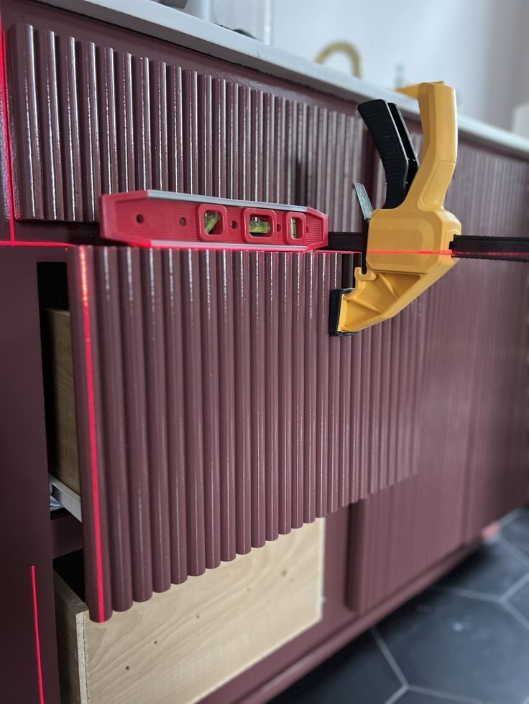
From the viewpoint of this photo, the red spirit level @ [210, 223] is 711 mm away.
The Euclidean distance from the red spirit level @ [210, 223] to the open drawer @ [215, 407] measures 160 mm.
